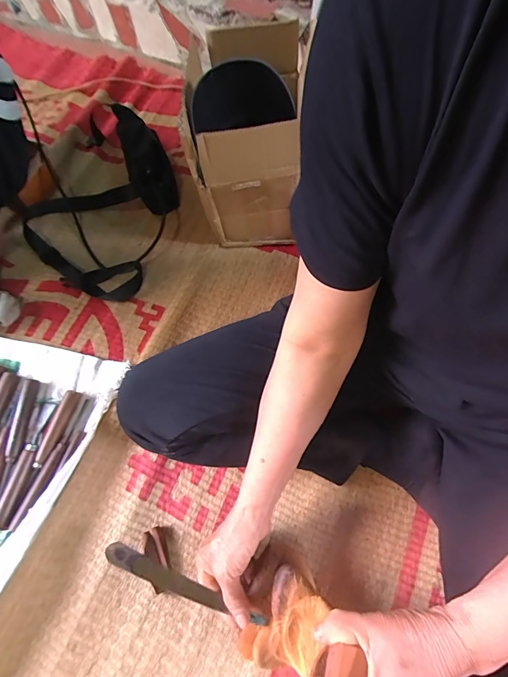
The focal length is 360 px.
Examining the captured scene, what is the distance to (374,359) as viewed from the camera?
39.6 centimetres

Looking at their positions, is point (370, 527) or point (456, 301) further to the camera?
point (370, 527)

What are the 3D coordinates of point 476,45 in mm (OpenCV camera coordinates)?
(88, -117, 142)

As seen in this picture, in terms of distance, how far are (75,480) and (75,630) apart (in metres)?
0.17

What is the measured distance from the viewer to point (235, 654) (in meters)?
0.43

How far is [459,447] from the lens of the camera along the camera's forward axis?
410mm

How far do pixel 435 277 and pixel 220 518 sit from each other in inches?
16.51

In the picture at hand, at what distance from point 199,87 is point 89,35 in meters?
0.53

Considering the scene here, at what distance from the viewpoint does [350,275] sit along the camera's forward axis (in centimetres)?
26.4

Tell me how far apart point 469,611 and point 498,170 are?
32.9cm

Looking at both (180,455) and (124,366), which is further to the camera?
(124,366)

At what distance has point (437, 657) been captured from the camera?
0.28m

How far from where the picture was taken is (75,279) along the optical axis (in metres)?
0.59

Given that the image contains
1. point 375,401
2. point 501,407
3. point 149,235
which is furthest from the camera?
point 149,235

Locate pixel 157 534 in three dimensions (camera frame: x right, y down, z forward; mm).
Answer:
(-127, 257, 466)

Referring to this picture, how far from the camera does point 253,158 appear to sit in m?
0.48

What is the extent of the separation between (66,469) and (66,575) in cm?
13.1

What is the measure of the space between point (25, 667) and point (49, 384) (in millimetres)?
348

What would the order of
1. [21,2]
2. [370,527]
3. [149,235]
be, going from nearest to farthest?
[370,527] < [149,235] < [21,2]

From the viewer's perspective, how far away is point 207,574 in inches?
15.79

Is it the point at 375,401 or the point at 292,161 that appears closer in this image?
the point at 375,401

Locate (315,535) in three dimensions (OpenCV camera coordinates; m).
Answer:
(0.082, 0.260, 0.471)

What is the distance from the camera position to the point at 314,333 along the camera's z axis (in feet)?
1.09
